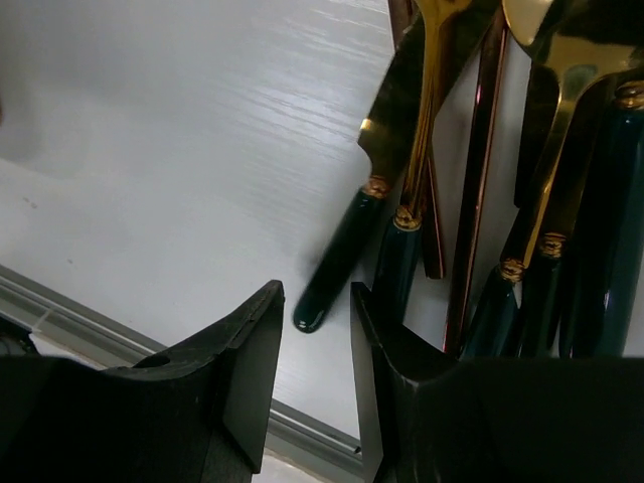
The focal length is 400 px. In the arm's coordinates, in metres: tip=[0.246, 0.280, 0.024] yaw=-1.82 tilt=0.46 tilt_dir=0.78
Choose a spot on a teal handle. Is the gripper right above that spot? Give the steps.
Teal handle: pixel (354, 231)
Going straight down, the gripper lands at: (321, 280)
Error right in the picture ≈ 0.012 m
Error up in the picture ≈ 0.026 m
Picture right, in the arm's axes = (cos(yaw), sin(yaw)) = (cos(-1.82), sin(-1.82)) = (-0.247, -0.969)
Picture up, in the arm's axes = (-sin(yaw), cos(yaw)) = (0.969, -0.247)
Move = error right × picture right + error up × picture up = 0.012 × (-0.247, -0.969) + 0.026 × (0.969, -0.247) = (0.022, -0.018) m
New position = tip + move = (0.246, 0.280) + (0.022, -0.018) = (0.268, 0.262) m
Distance to move = √(0.022² + (-0.018)²) = 0.028 m
Lined up (within 0.02 m)? 0.028 ≥ 0.02, so no
